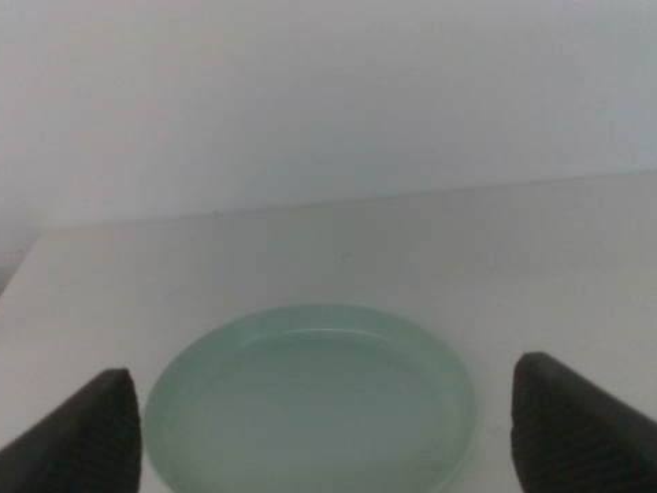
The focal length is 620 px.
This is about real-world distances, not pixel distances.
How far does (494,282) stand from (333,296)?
13.0cm

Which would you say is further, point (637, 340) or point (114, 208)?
point (114, 208)

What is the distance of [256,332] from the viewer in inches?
16.94

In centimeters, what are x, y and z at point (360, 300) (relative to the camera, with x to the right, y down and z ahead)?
(2.5, 4.2, 48.4)

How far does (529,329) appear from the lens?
0.436m

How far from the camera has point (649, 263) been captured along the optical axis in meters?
0.512

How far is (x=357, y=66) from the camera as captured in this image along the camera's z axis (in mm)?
603

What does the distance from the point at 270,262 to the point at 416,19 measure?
0.268 m

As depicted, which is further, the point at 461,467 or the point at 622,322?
the point at 622,322

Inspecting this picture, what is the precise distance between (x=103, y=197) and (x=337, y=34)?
0.940 ft

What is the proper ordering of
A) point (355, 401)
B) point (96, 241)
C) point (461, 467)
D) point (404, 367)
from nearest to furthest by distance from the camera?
point (461, 467) < point (355, 401) < point (404, 367) < point (96, 241)

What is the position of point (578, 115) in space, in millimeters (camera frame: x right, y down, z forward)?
(258, -135, 648)

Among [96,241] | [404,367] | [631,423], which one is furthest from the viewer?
[96,241]

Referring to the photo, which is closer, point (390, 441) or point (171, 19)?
point (390, 441)

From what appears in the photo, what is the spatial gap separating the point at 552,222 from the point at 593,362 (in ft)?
0.728

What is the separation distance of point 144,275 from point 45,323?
0.303ft

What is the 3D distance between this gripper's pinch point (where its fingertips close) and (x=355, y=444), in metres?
0.237

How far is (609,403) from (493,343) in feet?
1.115

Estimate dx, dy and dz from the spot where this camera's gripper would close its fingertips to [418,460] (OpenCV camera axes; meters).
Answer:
(0.045, 0.084, 0.208)

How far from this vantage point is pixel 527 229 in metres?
0.582

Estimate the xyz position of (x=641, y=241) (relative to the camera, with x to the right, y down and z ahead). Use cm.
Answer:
(27.3, -0.4, 54.8)

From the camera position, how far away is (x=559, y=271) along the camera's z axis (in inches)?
20.02

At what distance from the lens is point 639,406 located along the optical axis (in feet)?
1.178

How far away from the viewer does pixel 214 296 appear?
0.503 meters

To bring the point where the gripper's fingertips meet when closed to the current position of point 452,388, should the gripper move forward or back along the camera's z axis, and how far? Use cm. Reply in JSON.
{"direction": "forward", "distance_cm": 24.9}

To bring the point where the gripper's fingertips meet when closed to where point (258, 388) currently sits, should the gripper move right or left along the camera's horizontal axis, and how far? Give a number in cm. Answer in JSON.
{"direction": "left", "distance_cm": 4.6}

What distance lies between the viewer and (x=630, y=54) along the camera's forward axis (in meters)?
0.625
